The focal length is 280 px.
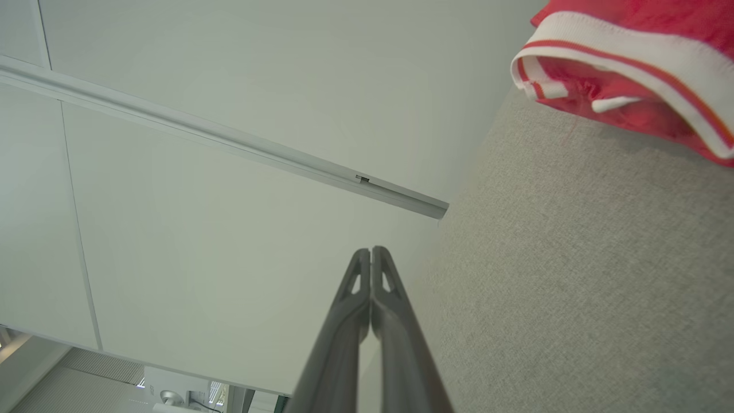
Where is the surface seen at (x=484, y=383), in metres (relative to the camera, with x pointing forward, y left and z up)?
(0.231, -0.100, -0.130)

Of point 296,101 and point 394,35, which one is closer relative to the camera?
point 394,35

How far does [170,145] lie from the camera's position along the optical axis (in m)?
0.724

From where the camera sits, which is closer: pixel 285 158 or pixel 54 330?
pixel 285 158

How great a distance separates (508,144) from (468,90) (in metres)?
0.371

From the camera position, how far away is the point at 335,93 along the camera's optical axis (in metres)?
0.641

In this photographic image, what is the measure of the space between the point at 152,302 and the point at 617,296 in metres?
1.246

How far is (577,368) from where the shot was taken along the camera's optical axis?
164mm

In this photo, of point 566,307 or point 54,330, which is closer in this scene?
point 566,307

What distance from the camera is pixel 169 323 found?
3.388 feet

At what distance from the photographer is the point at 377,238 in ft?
2.684

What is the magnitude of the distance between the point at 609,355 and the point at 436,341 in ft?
0.628

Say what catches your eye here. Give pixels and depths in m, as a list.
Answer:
- garment (631, 58): 0.117 m

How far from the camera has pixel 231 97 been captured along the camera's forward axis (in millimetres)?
656

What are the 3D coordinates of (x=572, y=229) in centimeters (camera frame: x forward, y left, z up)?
(19.7, -14.7, -0.1)

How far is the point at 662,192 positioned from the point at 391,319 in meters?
0.178

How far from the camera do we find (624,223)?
0.534 feet

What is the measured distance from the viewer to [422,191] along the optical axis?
74.3 centimetres
